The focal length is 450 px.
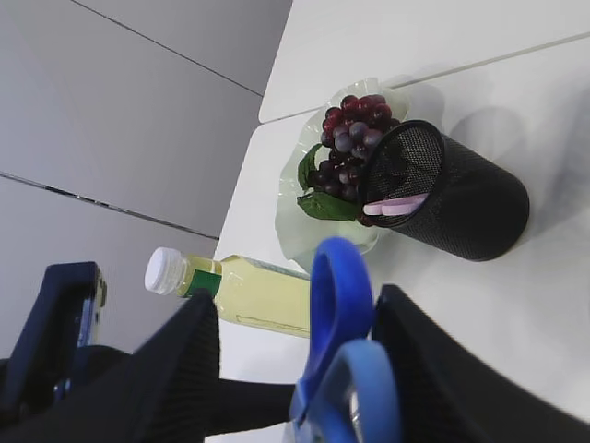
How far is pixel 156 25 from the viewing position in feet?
3.456

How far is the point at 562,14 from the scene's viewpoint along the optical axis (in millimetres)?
370

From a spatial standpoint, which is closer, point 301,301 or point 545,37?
point 545,37

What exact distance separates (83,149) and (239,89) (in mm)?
413

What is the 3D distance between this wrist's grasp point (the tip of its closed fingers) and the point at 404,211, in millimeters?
200

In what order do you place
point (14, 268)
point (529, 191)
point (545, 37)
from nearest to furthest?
point (529, 191) < point (545, 37) < point (14, 268)

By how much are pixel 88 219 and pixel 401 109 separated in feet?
2.718

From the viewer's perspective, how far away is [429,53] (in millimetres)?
494

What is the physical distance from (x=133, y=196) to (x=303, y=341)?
0.686 m

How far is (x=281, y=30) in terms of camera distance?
1254 millimetres

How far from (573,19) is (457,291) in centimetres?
23.4

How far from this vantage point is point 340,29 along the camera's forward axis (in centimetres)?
68.4

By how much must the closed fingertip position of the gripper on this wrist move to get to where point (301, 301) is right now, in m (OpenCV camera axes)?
(0.006, 0.071, 0.330)

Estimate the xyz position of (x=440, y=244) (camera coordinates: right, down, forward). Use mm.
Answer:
(106, 29, 336)

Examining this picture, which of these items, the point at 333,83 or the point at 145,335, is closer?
the point at 333,83

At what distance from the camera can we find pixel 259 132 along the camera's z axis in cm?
82.4

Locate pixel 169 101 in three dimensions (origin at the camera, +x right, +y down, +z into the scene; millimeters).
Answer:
(-305, -247, 1086)

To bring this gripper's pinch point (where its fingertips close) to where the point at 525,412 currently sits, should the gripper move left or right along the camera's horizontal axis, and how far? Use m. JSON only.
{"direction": "right", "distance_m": 0.034}

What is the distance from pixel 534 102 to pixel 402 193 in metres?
0.126

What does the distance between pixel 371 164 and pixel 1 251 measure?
2.879 feet

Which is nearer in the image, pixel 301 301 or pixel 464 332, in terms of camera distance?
pixel 464 332

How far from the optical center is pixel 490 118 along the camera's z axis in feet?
1.308

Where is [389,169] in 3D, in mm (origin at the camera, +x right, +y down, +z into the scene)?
(75, -29, 368)

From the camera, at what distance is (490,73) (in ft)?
1.358

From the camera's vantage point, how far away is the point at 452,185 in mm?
296

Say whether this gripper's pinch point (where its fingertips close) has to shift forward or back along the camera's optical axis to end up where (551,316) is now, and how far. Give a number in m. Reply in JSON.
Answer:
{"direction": "forward", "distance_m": 0.186}

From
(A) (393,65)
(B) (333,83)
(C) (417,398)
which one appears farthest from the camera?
(B) (333,83)
